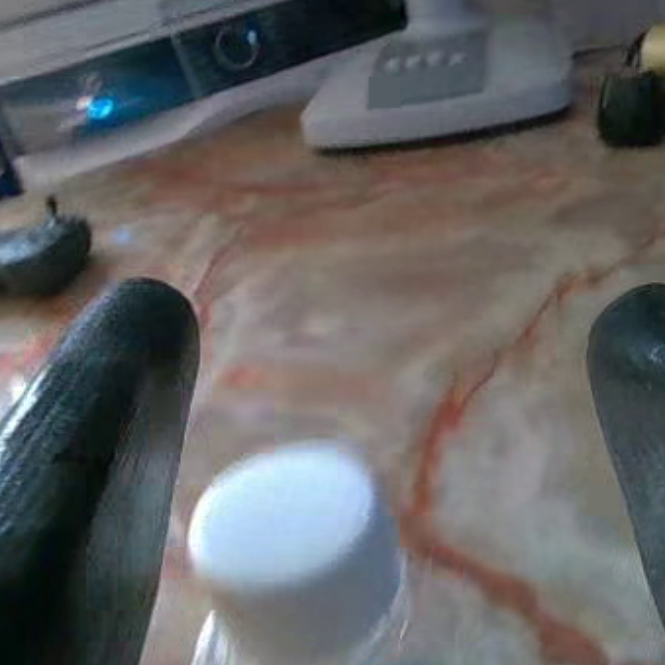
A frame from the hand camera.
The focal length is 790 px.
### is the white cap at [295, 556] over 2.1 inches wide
Nope.

